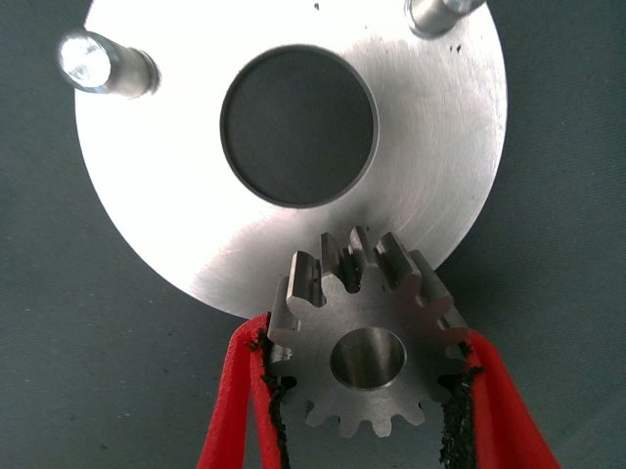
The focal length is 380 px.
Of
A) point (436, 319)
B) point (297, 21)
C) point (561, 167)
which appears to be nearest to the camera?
point (436, 319)

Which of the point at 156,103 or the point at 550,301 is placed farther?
the point at 550,301

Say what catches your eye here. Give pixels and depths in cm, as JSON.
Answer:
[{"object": "round carrier disc", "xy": [176, 215], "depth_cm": 12.4}]

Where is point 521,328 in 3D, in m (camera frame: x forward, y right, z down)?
(0.157, 0.084, 0.038)

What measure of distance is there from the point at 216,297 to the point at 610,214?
0.498ft

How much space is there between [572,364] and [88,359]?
0.20 metres

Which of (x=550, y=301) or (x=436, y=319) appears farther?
(x=550, y=301)

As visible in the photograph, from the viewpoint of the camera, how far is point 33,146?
0.12m

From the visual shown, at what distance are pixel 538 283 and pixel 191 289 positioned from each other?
134mm

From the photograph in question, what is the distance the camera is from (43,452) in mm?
154

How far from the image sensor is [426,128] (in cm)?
12.3

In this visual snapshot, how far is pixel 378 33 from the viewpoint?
11.3 centimetres

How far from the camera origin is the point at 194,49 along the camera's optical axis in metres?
0.11

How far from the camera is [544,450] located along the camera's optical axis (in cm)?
6.2

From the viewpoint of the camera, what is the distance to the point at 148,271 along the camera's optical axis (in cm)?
13.5

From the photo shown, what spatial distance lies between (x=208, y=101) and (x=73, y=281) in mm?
81

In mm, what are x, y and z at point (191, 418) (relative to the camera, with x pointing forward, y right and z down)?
(155, -53, 74)

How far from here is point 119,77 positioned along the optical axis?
92 mm
